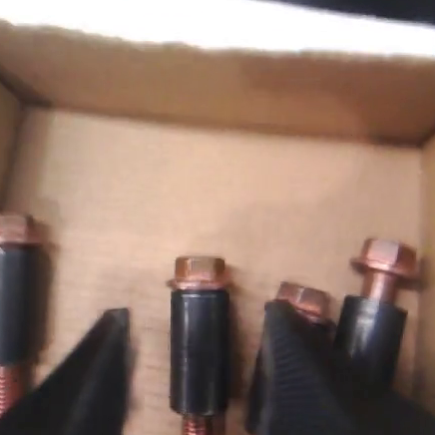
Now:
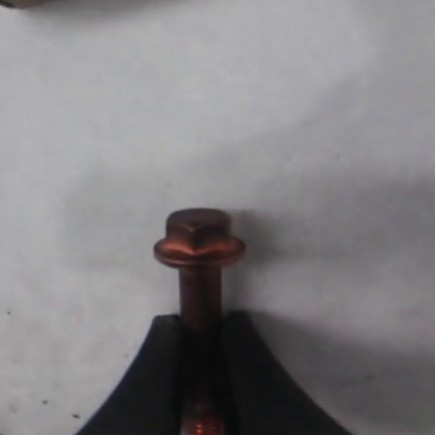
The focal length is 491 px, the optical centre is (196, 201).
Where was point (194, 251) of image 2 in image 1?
moved
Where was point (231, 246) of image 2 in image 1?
moved
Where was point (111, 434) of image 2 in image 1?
on the gripper
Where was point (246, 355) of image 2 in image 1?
on the gripper
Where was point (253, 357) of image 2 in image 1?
on the gripper
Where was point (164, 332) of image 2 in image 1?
on the gripper
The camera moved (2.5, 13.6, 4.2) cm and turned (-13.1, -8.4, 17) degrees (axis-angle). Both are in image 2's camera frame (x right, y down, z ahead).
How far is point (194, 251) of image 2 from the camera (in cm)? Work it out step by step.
Same point in image 1: it moved, so can't triangulate
Depth by eye ≈ 9.8 cm
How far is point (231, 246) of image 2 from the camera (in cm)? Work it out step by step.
Same point in image 1: it moved, so can't triangulate
Depth by eye ≈ 10.1 cm
